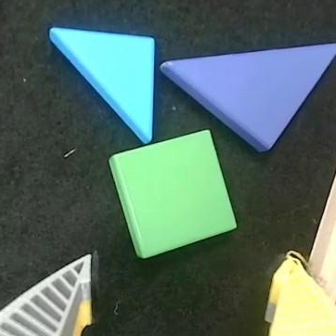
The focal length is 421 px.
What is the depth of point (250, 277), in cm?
15.3
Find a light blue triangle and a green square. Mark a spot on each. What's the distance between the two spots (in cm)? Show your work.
Light blue triangle: pixel (113, 72), depth ≈ 13.6 cm
Green square: pixel (172, 192), depth ≈ 13.9 cm
Offset in the image plane ≈ 4.3 cm
Depth offset = 13.9 - 13.6 = 0.3 cm
Straight-line distance = √(offset in the image plane² + depth offset²) = √(4.3² + 0.3²) = 4.3 cm
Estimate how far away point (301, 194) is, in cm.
15.6
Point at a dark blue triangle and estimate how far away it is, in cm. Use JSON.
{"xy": [252, 87], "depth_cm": 14.4}
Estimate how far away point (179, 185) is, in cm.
14.0
